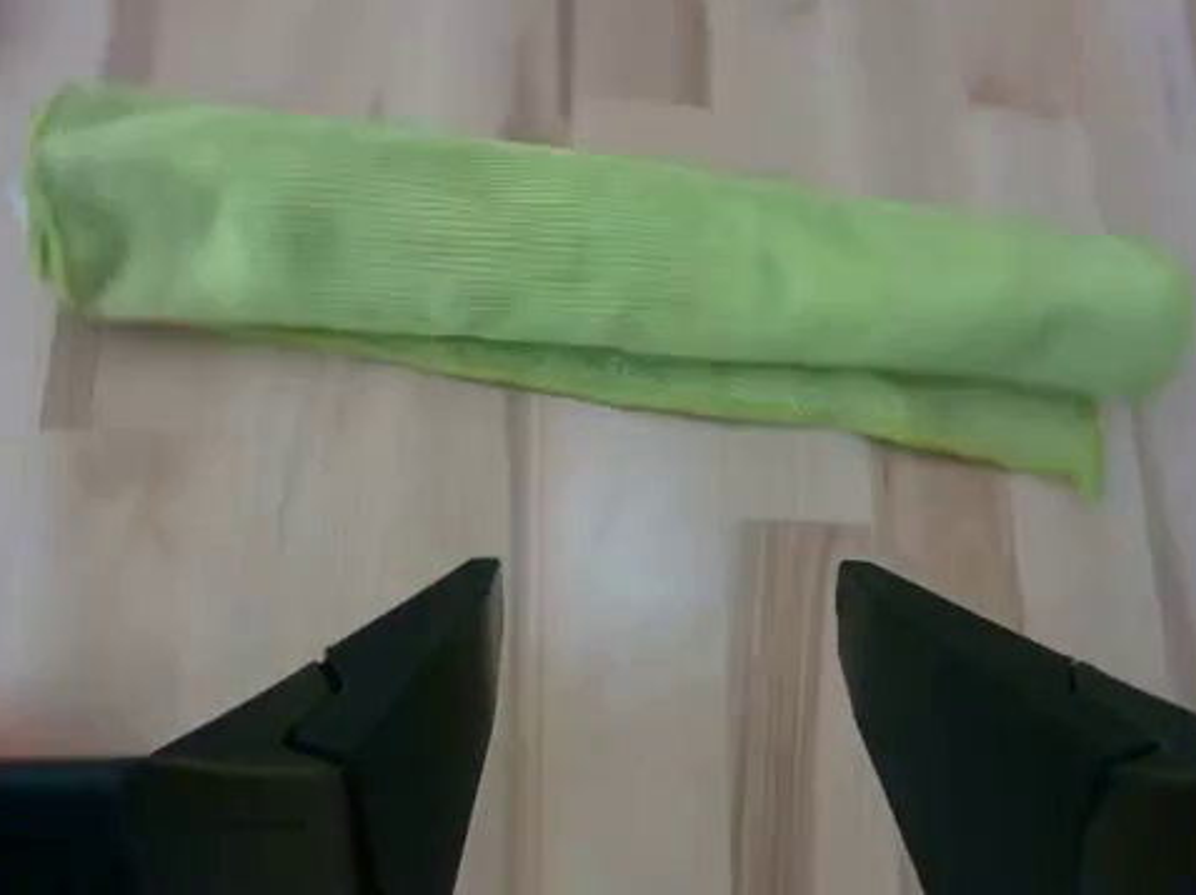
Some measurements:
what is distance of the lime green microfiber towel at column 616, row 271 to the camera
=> 20.1cm.
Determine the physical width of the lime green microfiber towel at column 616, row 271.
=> 6.2cm.
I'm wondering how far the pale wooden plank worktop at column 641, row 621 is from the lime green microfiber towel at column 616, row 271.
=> 8.9cm.
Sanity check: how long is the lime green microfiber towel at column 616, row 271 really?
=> 29.3cm.
